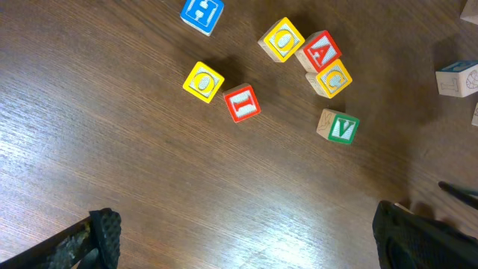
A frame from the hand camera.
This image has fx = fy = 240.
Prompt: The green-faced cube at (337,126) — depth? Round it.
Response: 26 centimeters

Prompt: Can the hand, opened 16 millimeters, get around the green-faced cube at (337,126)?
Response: nope

